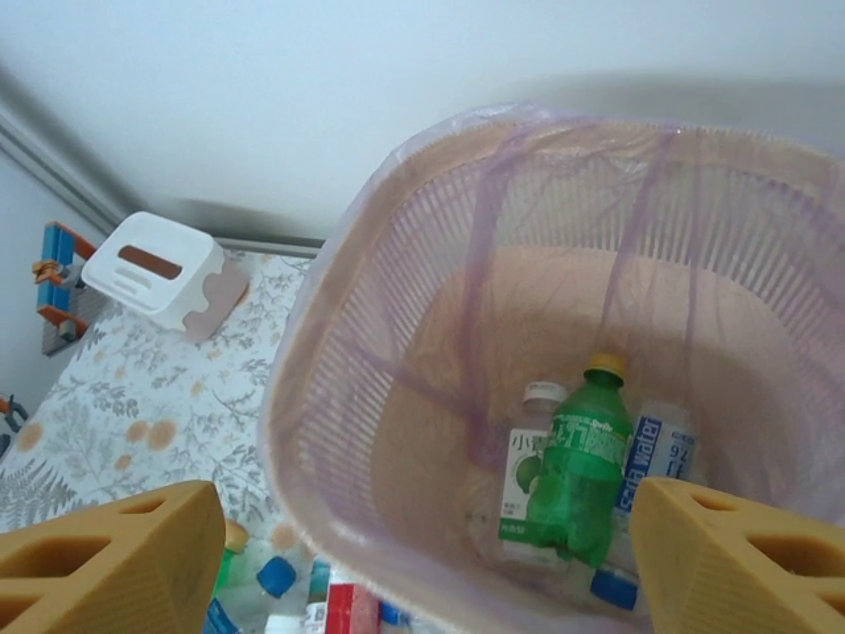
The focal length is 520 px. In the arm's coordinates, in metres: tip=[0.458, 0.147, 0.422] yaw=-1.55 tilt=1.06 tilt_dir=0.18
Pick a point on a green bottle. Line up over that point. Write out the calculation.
Green bottle: at (573, 495)
Spot straight below the gripper: (560, 622)
Error right in the picture ≈ 0.025 m
Error up in the picture ≈ 0.077 m
Picture right, in the arm's axes = (cos(yaw), sin(yaw)) = (cos(-1.55), sin(-1.55)) = (0.021, -1.000)
Picture up, in the arm's axes = (-sin(yaw), cos(yaw)) = (1.000, 0.021)
Move = error right * picture right + error up * picture up = 0.025 * (0.021, -1.000) + 0.077 * (1.000, 0.021) = (0.078, -0.023) m
Goal = tip + move = (0.458, 0.147) + (0.078, -0.023) = (0.536, 0.124) m
Length of the move = sqrt(0.078^2 + (-0.023)^2) = 0.081 m
Lined up before the move (within 0.02 m)? 0.081 >= 0.02, so no
